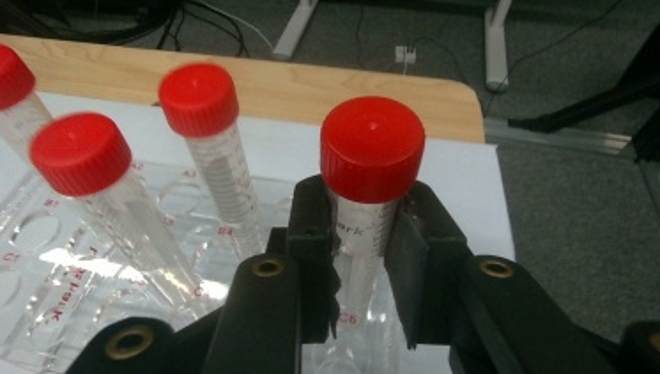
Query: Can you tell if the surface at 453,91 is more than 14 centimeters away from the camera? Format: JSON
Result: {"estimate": true}
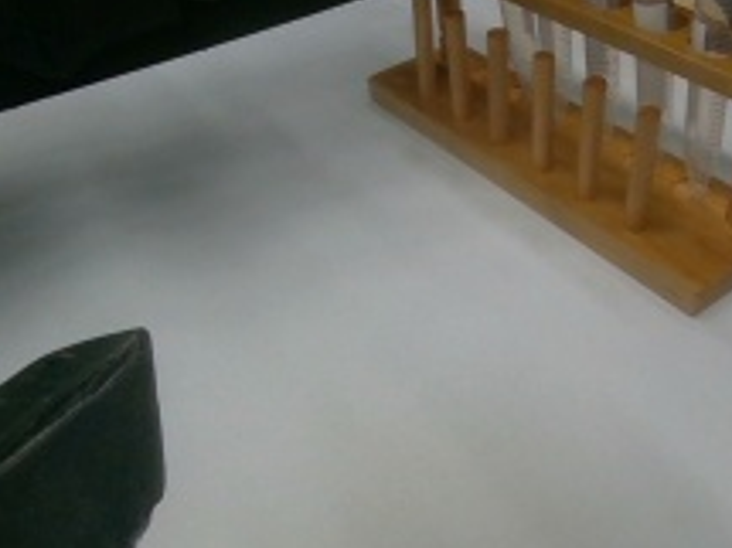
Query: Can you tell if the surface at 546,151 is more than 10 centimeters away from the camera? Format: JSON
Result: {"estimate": true}
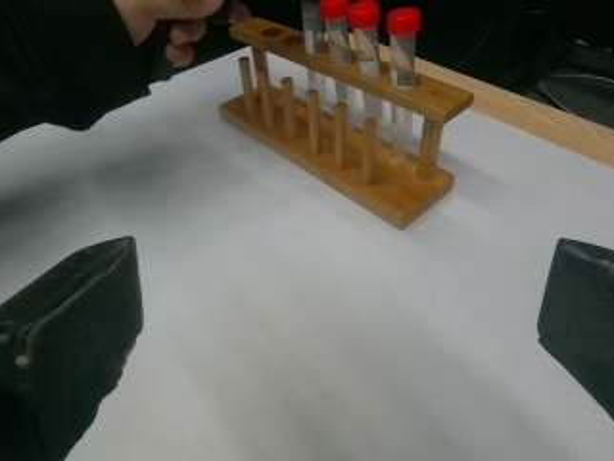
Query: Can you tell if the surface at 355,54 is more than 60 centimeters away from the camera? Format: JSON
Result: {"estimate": false}
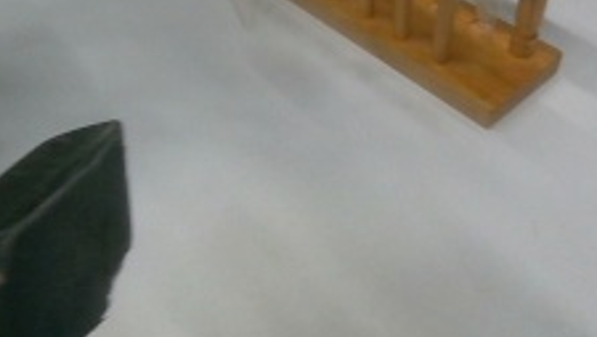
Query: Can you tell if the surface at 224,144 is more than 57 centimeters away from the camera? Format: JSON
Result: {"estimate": false}
